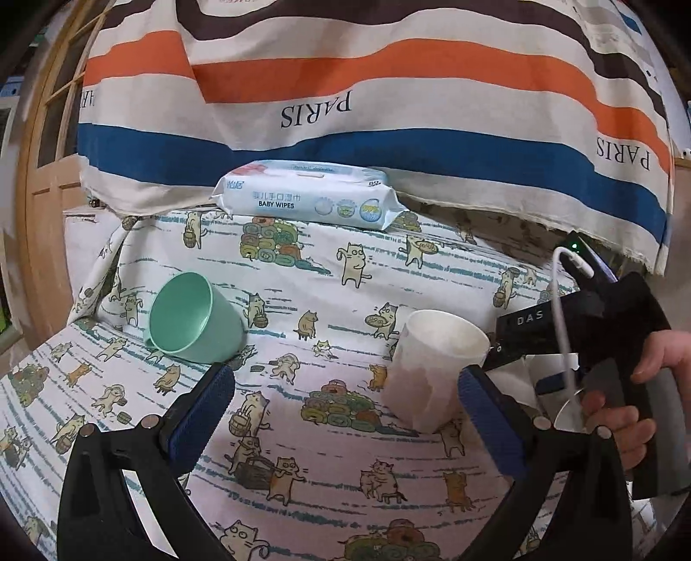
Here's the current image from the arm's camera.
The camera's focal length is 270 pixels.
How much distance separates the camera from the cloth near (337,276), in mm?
Maybe 294 mm.
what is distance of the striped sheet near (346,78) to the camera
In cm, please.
Close to 27.9 cm.
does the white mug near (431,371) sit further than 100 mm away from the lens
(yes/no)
Yes
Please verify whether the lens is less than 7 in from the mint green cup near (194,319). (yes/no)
No
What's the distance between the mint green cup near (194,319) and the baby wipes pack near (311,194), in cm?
~19.2 cm
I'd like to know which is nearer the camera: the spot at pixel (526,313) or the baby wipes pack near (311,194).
Looks like the spot at pixel (526,313).
